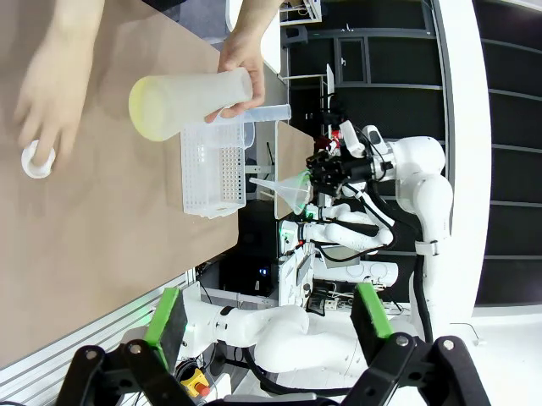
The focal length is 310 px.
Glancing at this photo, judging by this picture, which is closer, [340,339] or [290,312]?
[340,339]

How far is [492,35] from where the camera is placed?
3601 millimetres

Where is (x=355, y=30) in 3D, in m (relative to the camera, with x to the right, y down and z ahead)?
(1.526, -3.164, 4.664)

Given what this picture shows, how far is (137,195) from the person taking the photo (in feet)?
1.793

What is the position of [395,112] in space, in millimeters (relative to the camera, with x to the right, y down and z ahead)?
(2117, -1608, 4665)

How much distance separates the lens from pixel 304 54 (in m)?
5.017

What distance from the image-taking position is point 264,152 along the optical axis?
3.933 m

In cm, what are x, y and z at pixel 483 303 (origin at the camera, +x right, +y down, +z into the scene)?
(376.4, 165.3, 427.0)

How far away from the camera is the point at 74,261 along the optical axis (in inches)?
15.85

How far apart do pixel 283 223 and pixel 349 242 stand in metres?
0.443

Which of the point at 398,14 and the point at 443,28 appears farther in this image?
the point at 398,14

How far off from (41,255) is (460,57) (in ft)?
18.161

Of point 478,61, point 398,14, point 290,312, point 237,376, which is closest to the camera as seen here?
point 290,312

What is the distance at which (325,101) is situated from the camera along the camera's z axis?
4325mm

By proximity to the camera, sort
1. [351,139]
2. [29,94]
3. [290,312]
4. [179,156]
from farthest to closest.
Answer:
[290,312] → [179,156] → [351,139] → [29,94]

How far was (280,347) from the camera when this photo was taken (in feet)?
2.252

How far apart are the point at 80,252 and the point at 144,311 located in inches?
15.54

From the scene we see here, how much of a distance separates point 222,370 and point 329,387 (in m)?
1.246

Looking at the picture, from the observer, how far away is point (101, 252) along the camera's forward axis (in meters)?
0.459

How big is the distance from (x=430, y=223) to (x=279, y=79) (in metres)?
4.351

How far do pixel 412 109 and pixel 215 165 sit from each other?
15.633ft

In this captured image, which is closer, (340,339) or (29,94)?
(29,94)

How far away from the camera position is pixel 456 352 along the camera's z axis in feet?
0.290
